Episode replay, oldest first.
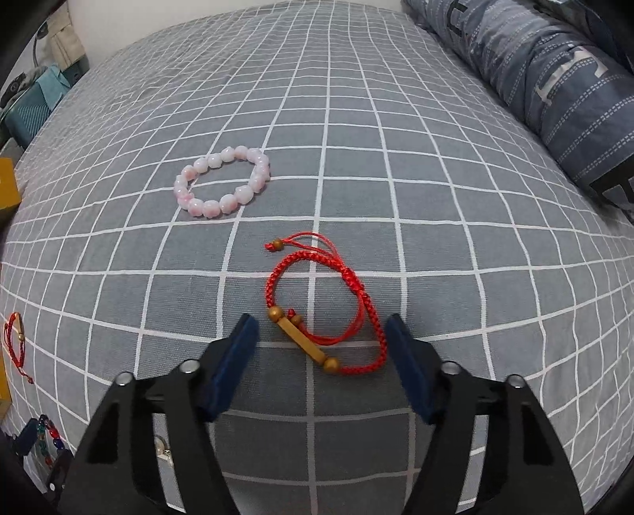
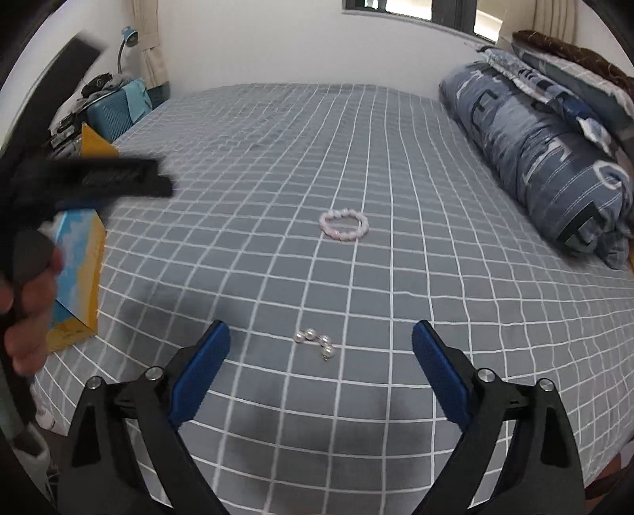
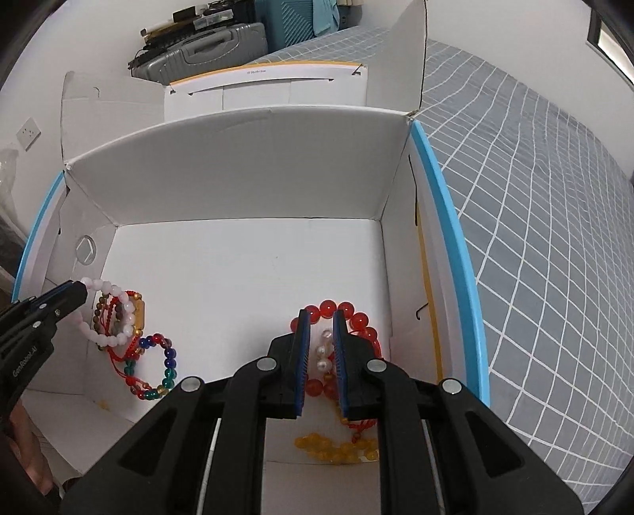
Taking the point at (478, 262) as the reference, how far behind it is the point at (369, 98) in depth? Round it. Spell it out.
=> Seven centimetres
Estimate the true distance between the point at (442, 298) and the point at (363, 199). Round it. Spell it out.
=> Thirteen centimetres
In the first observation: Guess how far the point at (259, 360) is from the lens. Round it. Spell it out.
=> Eleven centimetres
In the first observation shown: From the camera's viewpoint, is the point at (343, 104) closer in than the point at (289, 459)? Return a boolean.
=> False
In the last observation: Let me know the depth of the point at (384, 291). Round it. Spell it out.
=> Twenty centimetres
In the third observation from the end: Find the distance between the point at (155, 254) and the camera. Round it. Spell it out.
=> Thirteen centimetres
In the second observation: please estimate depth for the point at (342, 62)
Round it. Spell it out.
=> Eighty centimetres
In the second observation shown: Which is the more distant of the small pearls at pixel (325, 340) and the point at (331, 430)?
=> The small pearls at pixel (325, 340)
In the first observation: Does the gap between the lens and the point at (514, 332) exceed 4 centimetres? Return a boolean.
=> True
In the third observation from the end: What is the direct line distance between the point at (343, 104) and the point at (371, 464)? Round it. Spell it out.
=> Twenty-nine centimetres
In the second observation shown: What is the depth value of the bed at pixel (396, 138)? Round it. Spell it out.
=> Sixty-two centimetres
